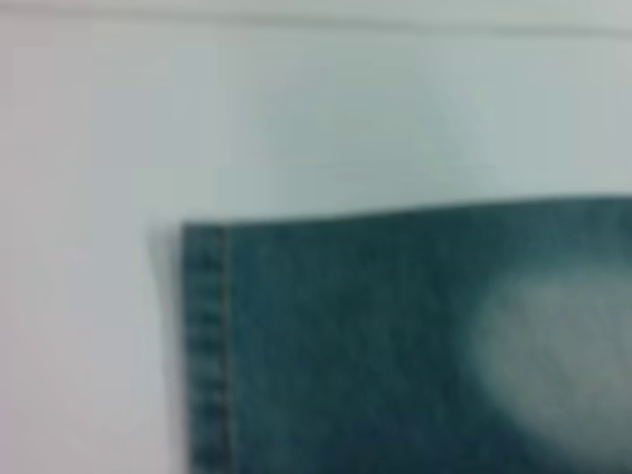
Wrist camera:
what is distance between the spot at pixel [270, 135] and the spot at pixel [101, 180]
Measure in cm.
7.8
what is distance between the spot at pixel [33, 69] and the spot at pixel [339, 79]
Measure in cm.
13.8
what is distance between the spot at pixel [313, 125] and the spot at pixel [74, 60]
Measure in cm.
10.6
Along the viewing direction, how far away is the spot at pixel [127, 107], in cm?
32.3
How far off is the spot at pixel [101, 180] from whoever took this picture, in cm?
30.3
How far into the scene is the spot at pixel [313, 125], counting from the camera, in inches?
13.9
